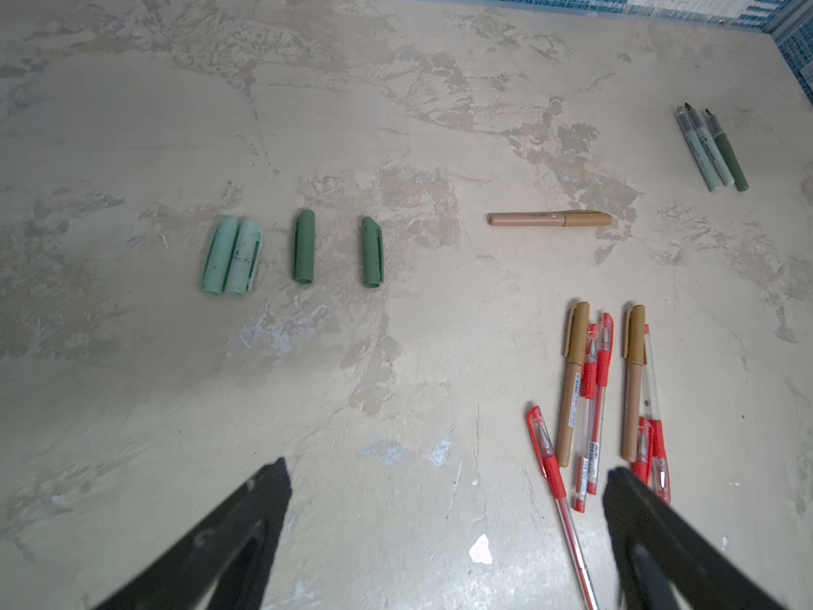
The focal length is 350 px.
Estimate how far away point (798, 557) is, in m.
0.32
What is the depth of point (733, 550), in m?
0.31
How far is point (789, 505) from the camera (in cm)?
33.6
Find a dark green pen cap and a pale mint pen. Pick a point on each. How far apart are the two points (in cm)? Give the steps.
Dark green pen cap: at (373, 258), depth ≈ 29.2 cm
Pale mint pen: at (694, 146), depth ≈ 45.8 cm
Difference across the image ≈ 41.8 cm
Depth difference = 45.8 − 29.2 = 16.6 cm
Straight-line distance = √(difference across the image² + depth difference²) = √(41.8² + 16.6²) = 45.0 cm
